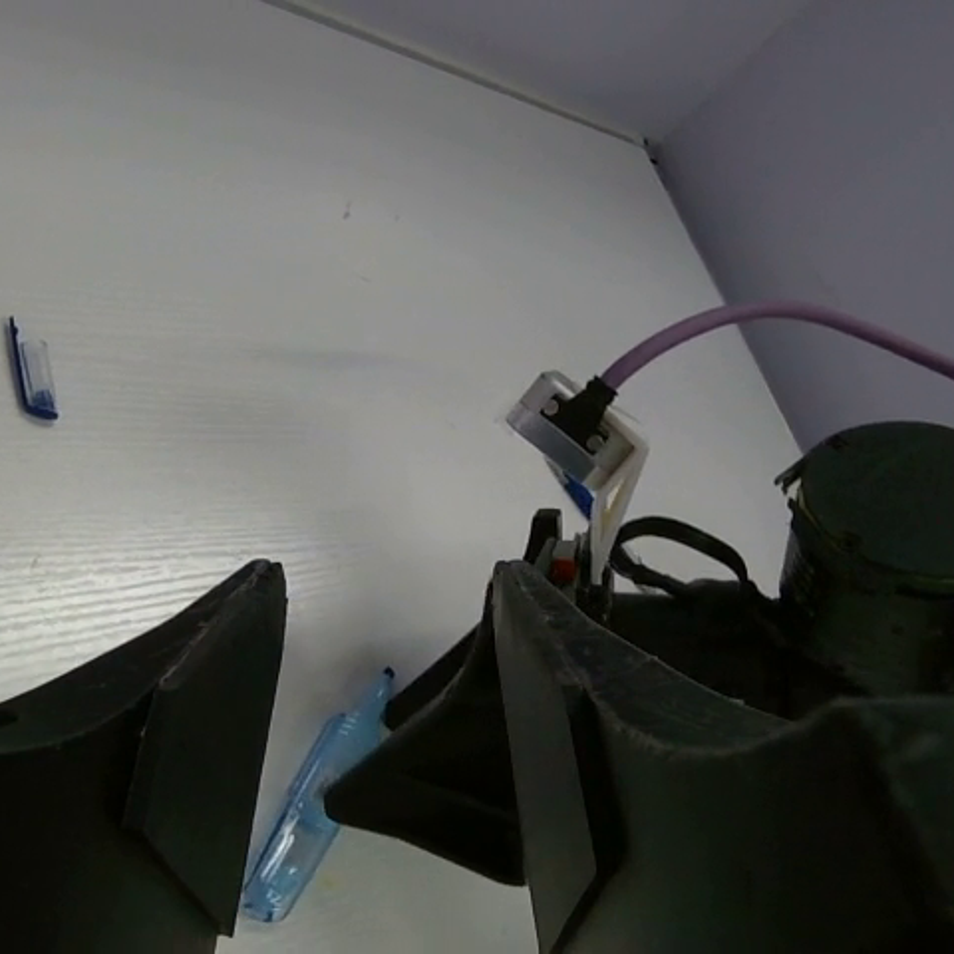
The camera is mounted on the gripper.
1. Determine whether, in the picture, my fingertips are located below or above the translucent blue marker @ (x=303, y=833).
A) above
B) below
A
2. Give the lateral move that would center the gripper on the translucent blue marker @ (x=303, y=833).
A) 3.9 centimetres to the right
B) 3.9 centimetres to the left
B
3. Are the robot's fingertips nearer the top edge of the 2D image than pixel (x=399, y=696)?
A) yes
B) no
A
